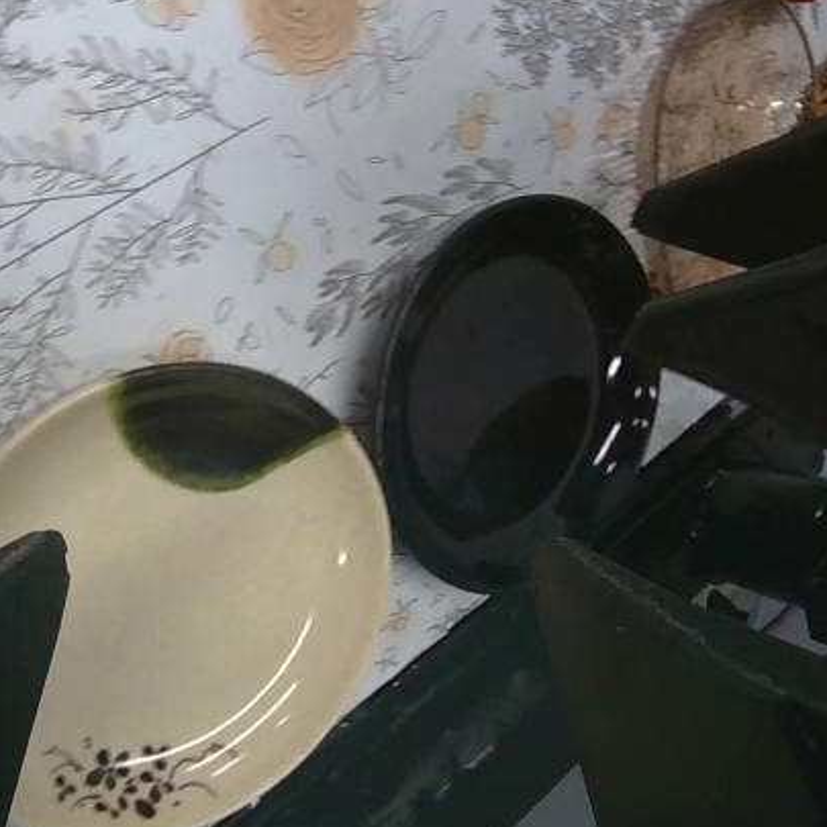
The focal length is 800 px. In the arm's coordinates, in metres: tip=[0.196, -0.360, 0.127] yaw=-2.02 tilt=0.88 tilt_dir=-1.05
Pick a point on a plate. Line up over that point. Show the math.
Plate: at (215, 505)
Going straight down, the gripper lands at: (104, 463)
Error right in the picture ~ 0.035 m
Error up in the picture ~ -0.018 m
Picture right, in the arm's axes = (cos(yaw), sin(yaw)) = (cos(-2.02), sin(-2.02)) = (-0.434, -0.901)
Picture up, in the arm's axes = (-sin(yaw), cos(yaw)) = (0.901, -0.434)
Move = error right * picture right + error up * picture up = 0.035 * (-0.434, -0.901) + (-0.018) * (0.901, -0.434) = (-0.031, -0.024) m
New position = tip + move = (0.196, -0.360) + (-0.031, -0.024) = (0.165, -0.384) m
Distance to move = sqrt((-0.031)**2 + (-0.024)**2) = 0.039 m
Already lined up (within 0.02 m)? 0.039 >= 0.02, so no
